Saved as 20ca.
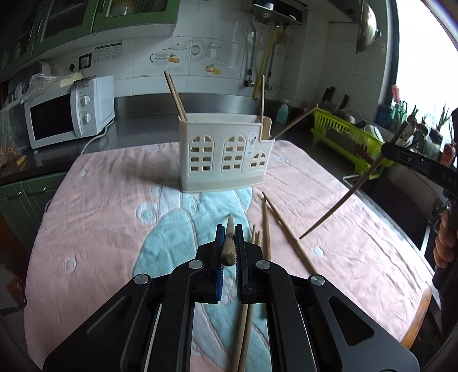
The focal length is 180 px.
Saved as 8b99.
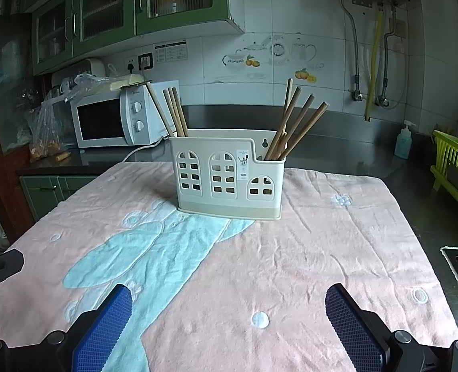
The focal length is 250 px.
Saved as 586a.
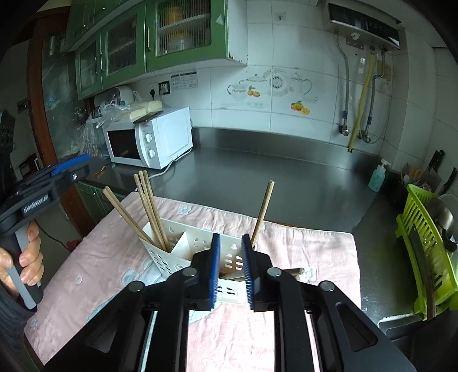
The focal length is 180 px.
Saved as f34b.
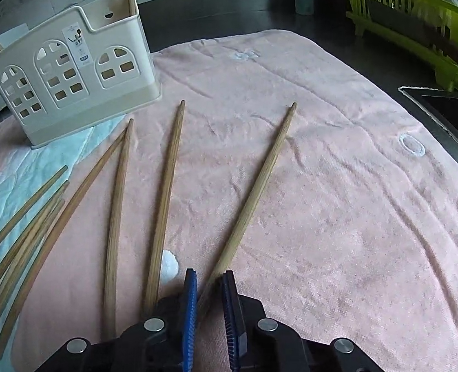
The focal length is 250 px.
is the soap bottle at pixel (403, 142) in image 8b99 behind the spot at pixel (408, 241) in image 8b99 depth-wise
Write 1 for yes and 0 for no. 1
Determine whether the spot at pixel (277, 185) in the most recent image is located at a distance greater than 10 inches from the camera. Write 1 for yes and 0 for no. 0
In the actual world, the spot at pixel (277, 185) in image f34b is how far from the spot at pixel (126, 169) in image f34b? 4.7 inches
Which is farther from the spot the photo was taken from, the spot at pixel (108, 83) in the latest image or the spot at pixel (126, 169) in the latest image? the spot at pixel (108, 83) in the latest image
